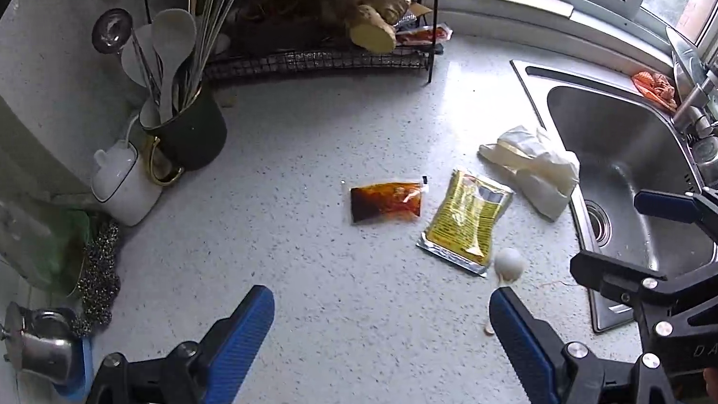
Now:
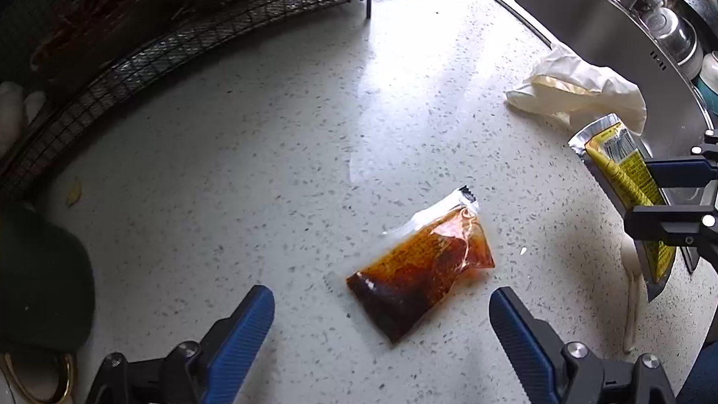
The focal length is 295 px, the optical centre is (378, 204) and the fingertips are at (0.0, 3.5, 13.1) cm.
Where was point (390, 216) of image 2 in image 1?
[380, 174]
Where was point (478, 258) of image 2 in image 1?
[411, 206]
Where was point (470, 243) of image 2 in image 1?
[411, 198]
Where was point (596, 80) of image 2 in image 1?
[536, 150]
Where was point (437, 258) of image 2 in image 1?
[392, 196]
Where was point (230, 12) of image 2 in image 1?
[352, 53]
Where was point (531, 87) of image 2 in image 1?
[494, 146]
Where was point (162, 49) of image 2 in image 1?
[312, 57]
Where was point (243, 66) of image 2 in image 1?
[350, 83]
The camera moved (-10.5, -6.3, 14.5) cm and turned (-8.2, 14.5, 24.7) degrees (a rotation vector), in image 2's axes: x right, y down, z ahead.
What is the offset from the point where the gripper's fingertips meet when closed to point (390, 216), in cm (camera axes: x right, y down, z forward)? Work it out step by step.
In image 1: (380, 174)
Lens distortion: small
Corrected for the turn = (380, 174) rotated by (8.2, -14.5, -24.7) degrees = (282, 148)
Shift in x = 282 - 390 = -108 px
Pixels from centre = 282 - 378 = -96 px
Depth = (focal length * move right - pixels from centre * move ahead) / shift = (295 * (-10.5) - (-96) * 14.5) / (-108) = (-3097.5 - (-1392)) / (-108) = -1705.5 / (-108) = 15.8 cm
Right of the camera = (x - centre x) * depth / focal length = (390 - 378) * 15.8 / 295 = 0.6 cm
Down from the camera = (y - centre y) * depth / focal length = (216 - 204) * 15.8 / 295 = 0.6 cm
From the fingertips = (right, down, depth) - fingertips = (0.6, 0.6, 15.8) - (0.0, 3.5, 13.1) = (0.6, -2.9, 2.7) cm
Would the fingertips close on that exact spot? no
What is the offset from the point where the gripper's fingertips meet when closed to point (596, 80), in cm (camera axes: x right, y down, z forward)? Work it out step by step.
In image 1: (536, 150)
Lens distortion: too large to triangulate
Depth by eye ≈ 15.1 cm
Right of the camera ≈ 15.3 cm
Down from the camera ≈ -8.7 cm
From the fingertips = (right, down, depth) - fingertips = (15.3, -8.7, 15.1) - (0.0, 3.5, 13.1) = (15.3, -12.2, 2.0) cm
Would the fingertips close on that exact spot? no
